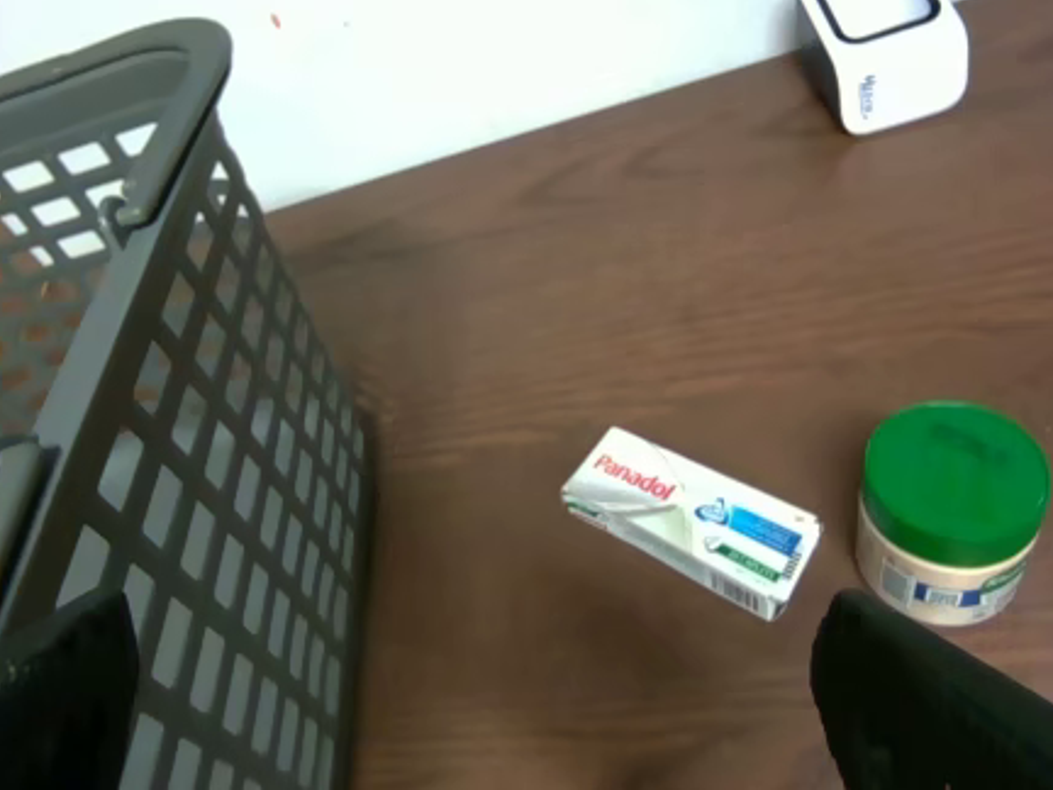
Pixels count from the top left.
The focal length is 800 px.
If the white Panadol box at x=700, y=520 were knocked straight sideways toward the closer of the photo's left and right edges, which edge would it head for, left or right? Right
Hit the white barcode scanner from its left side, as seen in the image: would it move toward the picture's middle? No
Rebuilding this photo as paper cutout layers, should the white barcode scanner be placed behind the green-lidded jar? Yes
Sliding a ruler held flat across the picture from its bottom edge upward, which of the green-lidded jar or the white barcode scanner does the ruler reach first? The green-lidded jar
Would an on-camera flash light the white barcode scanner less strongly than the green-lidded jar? Yes
